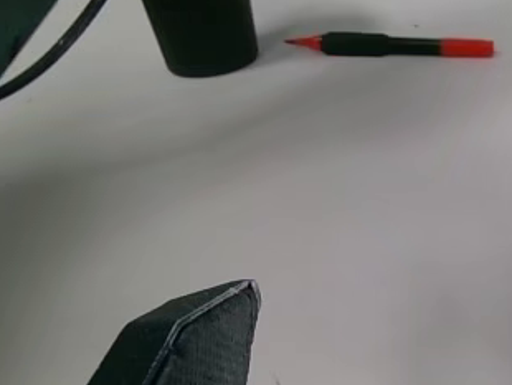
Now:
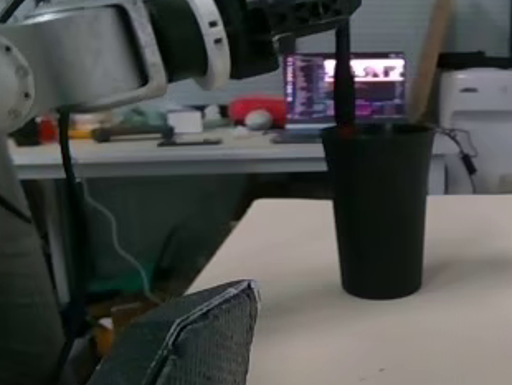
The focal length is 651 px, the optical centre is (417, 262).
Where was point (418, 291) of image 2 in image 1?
[255, 62]
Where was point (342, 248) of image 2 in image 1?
[157, 22]
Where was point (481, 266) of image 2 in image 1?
[329, 27]
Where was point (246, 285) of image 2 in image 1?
on the gripper
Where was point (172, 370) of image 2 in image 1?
on the gripper
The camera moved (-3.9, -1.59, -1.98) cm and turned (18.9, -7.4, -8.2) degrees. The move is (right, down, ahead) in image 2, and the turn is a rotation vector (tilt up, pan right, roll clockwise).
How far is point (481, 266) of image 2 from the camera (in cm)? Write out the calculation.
In image 1: (329, 27)
Lens distortion: small
With the camera's turn undone = (329, 27) rotated by (-18.9, 7.4, 8.2) degrees = (434, 248)
Shift in x = 434 - 481 = -47 px
Pixels from centre = 434 - 417 = 17 px
Depth = (focal length * move right - pixels from centre * move ahead) / shift = (651 * (-3.9) - 17 * (-1.98)) / (-47) = (-2538.9 - (-33.66)) / (-47) = -2505.24 / (-47) = 53.3 cm
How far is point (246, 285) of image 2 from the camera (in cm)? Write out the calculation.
In image 1: it moves with the camera, so can't triangulate
Depth by eye: about 10.0 cm
